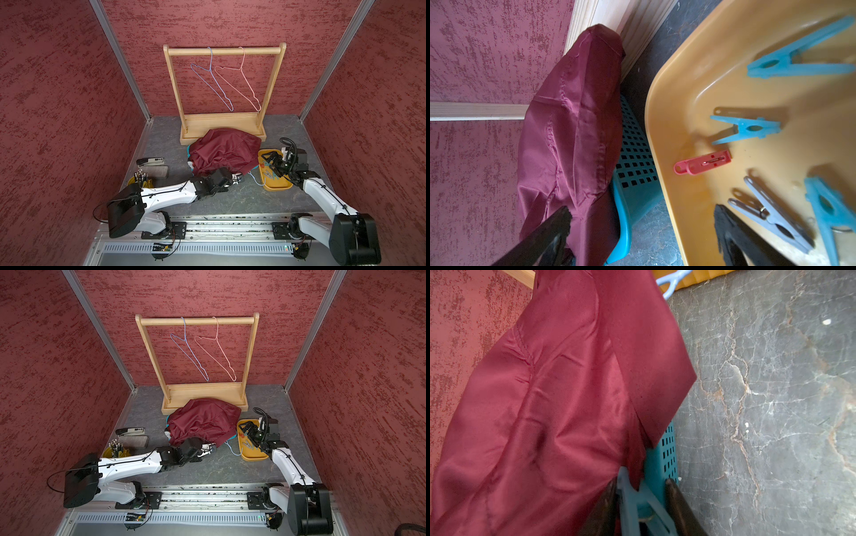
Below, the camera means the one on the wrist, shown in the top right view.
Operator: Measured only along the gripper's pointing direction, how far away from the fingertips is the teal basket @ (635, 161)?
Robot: 9.8 cm
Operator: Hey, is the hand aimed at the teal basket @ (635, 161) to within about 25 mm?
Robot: no
